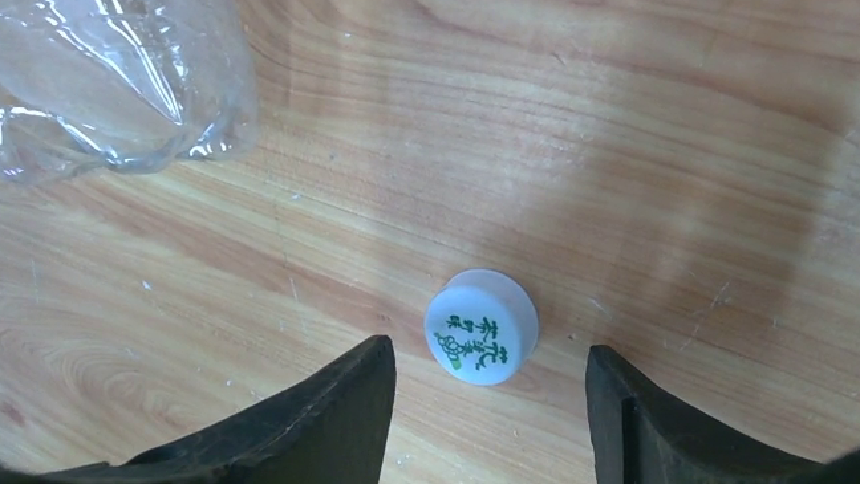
Query: If the bottle at (104, 69) got shoved toward the white cap at (482, 321), would it move to the right from the camera's view?
Result: Yes
Query: If you counted objects on each side of the photo's vertical midline, which side's count, right or left, would include the bottle at (104, 69)?
Result: Left
